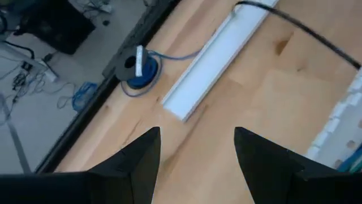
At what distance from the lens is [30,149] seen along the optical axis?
1849 millimetres

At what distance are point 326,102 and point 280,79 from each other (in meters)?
0.055

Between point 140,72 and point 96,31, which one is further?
point 96,31

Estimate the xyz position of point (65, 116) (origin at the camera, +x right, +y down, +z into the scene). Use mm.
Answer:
(-1172, 132, 1818)

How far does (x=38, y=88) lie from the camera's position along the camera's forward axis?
7.488ft

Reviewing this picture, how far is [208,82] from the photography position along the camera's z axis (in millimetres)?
274

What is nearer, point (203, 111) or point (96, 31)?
point (203, 111)

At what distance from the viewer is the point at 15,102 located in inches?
93.64

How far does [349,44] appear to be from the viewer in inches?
8.43

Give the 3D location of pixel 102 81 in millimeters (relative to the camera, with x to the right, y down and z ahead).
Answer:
(-153, -43, 350)

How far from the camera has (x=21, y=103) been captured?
7.581 ft

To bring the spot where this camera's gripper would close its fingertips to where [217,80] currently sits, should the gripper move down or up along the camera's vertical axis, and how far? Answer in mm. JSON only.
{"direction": "up", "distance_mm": 54}

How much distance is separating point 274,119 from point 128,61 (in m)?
0.252

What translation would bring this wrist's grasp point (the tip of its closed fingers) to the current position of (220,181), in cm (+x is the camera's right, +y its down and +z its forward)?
(3.4, 7.1, 10.2)

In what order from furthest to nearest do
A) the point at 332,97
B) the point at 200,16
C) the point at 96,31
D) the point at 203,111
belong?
the point at 96,31 → the point at 200,16 → the point at 203,111 → the point at 332,97

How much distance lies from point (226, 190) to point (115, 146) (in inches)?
7.31

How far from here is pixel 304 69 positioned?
0.735 feet

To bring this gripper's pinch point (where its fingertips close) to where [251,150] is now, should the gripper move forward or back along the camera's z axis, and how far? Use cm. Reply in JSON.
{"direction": "back", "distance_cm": 2.6}

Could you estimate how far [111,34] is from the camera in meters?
2.074

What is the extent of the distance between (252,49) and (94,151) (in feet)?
0.990

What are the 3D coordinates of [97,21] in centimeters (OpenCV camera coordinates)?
(-108.8, -105.2, 233.0)

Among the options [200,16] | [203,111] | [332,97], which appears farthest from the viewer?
[200,16]

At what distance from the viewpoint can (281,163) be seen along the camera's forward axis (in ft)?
0.211

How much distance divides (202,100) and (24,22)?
2.434m

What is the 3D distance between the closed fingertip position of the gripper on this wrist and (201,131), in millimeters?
139

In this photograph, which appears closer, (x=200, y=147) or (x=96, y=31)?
(x=200, y=147)

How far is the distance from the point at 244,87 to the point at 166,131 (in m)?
0.127
